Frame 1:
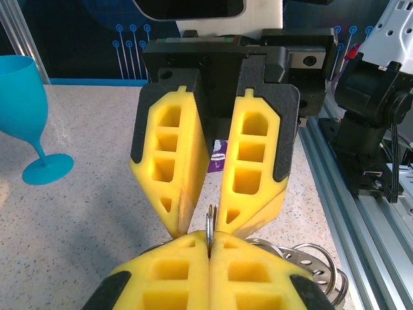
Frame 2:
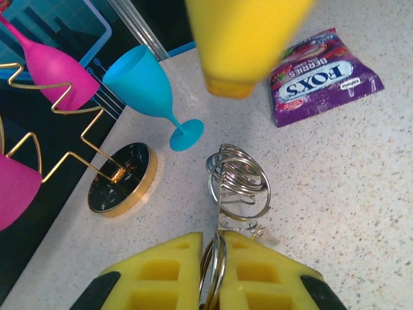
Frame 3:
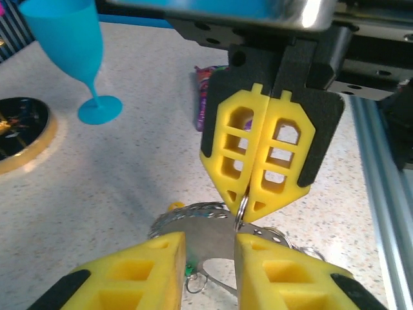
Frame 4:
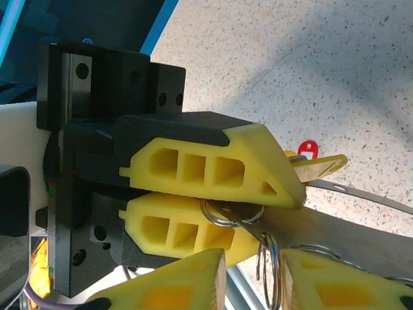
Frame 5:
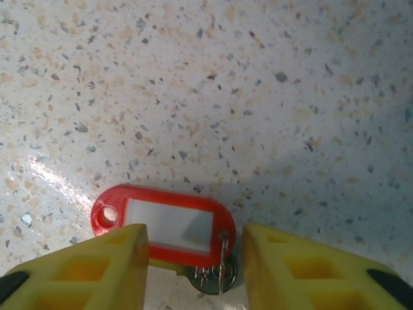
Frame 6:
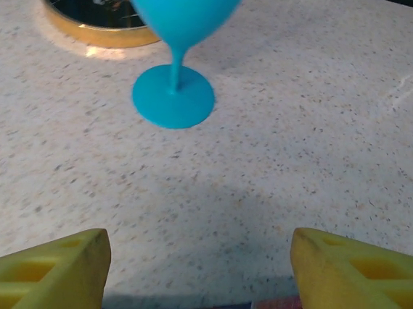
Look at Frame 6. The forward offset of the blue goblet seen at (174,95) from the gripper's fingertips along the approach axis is 6.8 inches.
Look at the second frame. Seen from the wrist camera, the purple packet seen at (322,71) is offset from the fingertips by 6.1 inches to the right.
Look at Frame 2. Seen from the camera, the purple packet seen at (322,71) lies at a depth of 13.6 inches.
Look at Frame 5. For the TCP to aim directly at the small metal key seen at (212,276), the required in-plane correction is 0.2 inches to the right and 0.7 inches down.
